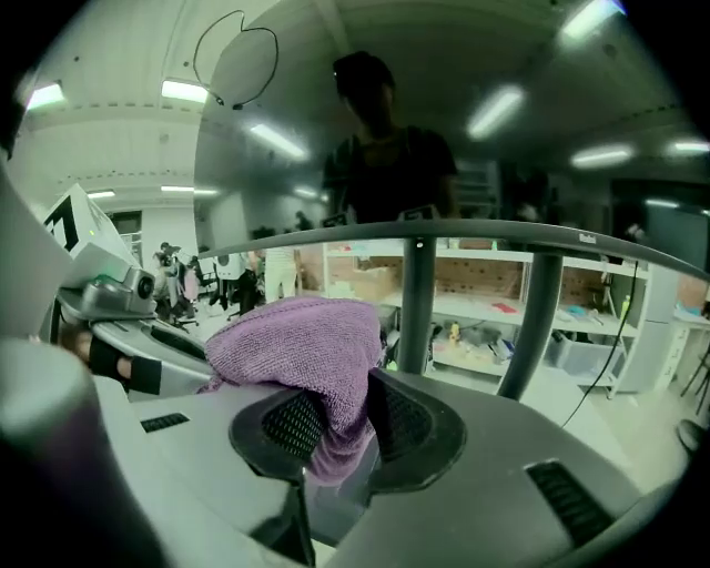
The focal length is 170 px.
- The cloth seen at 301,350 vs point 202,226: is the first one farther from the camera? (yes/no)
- No
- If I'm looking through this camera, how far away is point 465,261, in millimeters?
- About 1556 millimeters
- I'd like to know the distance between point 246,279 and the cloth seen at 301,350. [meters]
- About 2.52 meters
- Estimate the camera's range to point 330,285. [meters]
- About 1.90 meters
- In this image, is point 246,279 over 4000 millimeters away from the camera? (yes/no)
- No
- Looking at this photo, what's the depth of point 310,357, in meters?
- About 0.08 meters
